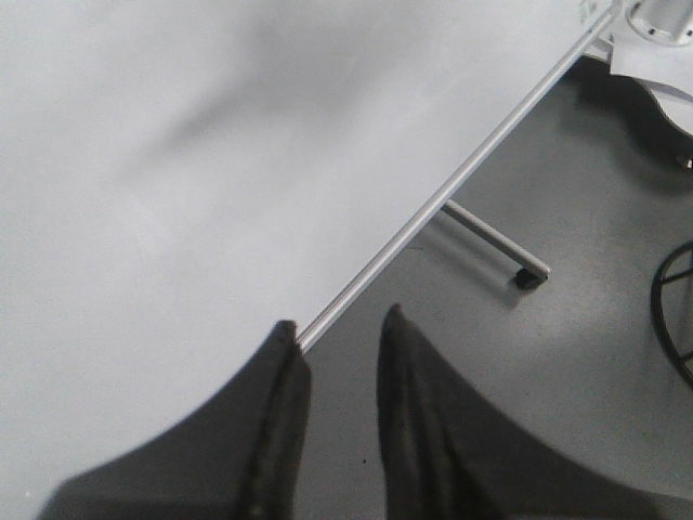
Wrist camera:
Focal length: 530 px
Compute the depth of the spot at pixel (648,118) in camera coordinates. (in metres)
1.662 metres
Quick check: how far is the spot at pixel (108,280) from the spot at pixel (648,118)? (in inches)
69.7 inches
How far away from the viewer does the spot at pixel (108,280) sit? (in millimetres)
307 millimetres
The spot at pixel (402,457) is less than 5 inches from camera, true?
Yes
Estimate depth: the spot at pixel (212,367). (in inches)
14.7 inches
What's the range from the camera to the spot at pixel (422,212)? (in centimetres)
48.4 centimetres
